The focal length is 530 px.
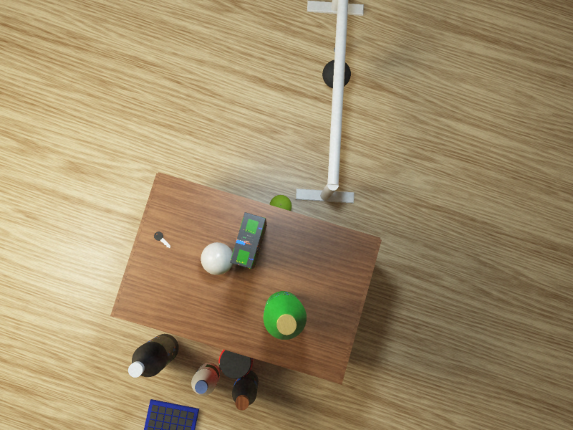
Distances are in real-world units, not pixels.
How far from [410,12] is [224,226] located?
2.862 ft

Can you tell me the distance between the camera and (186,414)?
1.391 meters

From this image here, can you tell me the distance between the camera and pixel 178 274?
1118mm

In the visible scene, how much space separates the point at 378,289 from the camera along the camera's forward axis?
4.757 feet

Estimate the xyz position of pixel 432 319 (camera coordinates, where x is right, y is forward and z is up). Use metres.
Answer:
(0.398, 1.446, -0.285)

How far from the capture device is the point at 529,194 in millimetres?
1486

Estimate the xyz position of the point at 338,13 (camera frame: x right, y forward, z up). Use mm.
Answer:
(126, 1297, 491)

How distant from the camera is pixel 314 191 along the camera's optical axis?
1.459 meters

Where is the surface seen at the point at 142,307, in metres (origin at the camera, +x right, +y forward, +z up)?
(-0.301, 1.110, -0.192)

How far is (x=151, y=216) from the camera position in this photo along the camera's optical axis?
1129 millimetres

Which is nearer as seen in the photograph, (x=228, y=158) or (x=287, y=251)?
(x=287, y=251)

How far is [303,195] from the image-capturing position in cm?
145.7

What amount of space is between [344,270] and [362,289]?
0.181 ft

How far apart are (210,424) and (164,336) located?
0.266 metres

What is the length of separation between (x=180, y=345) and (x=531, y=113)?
116.9 cm

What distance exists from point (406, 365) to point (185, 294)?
0.666m

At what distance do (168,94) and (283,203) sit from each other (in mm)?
449

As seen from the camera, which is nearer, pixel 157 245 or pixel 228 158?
pixel 157 245

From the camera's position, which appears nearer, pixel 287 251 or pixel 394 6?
pixel 287 251

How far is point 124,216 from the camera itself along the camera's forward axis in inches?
57.16

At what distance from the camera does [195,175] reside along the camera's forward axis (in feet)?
4.814
